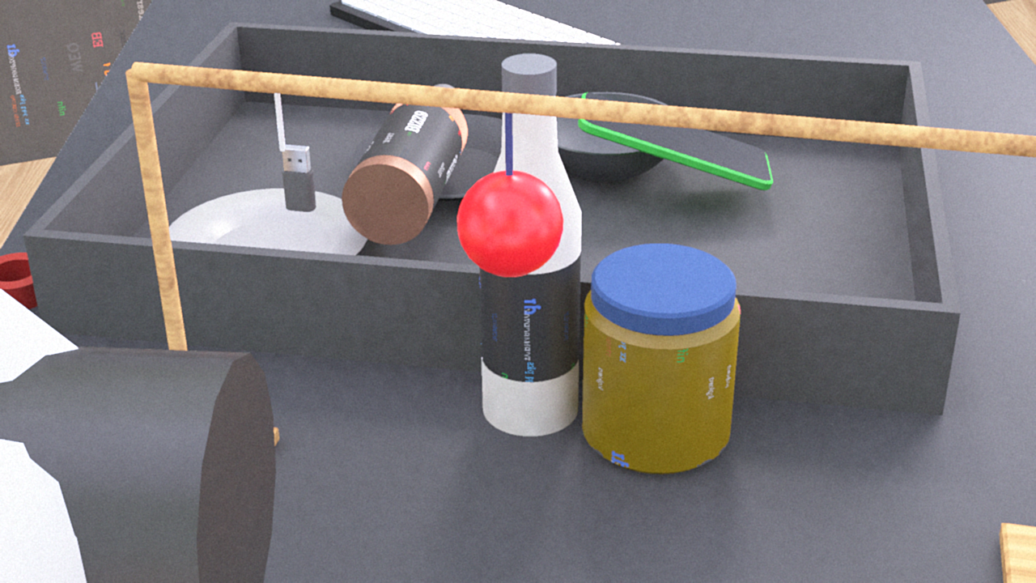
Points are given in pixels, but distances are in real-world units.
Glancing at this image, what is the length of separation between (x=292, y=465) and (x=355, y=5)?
29.43 inches

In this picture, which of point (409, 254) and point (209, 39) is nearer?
point (409, 254)

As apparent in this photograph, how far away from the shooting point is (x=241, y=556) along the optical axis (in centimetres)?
38.3

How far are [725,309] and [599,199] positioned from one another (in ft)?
1.154

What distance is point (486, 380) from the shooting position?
0.889 metres

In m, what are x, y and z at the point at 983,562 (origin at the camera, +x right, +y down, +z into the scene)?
(0.253, 0.147, 0.789)

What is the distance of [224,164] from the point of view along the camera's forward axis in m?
1.212

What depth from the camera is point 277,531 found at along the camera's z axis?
2.676ft

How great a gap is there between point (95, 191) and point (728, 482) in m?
0.499

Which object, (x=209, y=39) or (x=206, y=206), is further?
(x=209, y=39)

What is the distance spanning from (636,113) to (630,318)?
19.5 cm

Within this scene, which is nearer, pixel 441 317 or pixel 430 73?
pixel 441 317

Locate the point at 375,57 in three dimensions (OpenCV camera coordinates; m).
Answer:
(-0.125, -0.206, 1.278)

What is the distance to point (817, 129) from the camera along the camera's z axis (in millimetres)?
619

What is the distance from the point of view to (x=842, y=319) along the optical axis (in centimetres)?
88.3

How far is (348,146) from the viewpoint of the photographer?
1239mm

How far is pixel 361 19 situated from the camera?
148.3 cm

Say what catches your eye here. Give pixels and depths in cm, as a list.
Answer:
- jar (660, 358): 80.8 cm
- plug (298, 179): 69.1 cm
